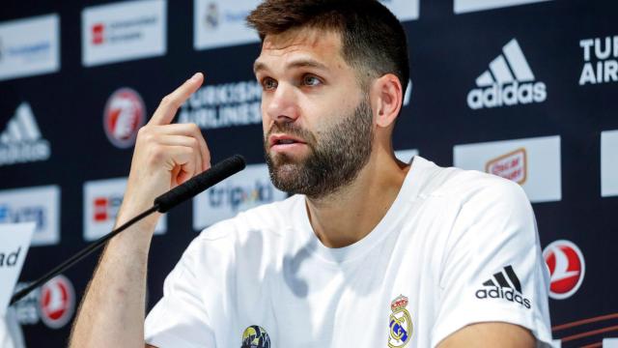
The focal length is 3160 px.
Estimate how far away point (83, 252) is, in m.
3.72
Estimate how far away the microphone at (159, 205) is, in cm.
380.3
